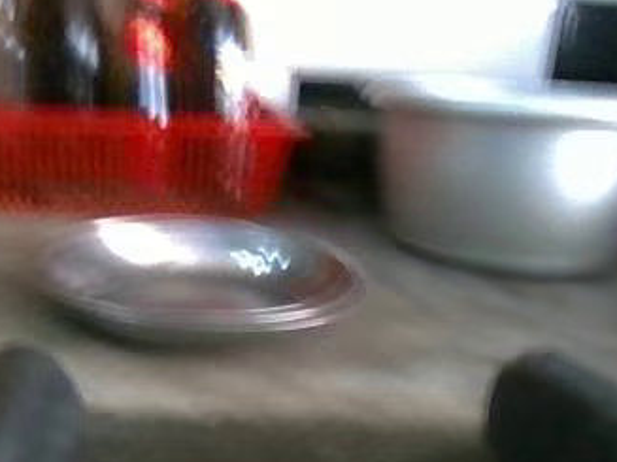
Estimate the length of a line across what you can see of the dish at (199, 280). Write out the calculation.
Actual size ~ 17.3 cm
Endpoints: (44, 280), (361, 280)
Size in the image = 361 - 44 = 317 px
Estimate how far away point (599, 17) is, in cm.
84.5
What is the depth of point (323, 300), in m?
0.406
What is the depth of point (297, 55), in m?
0.837
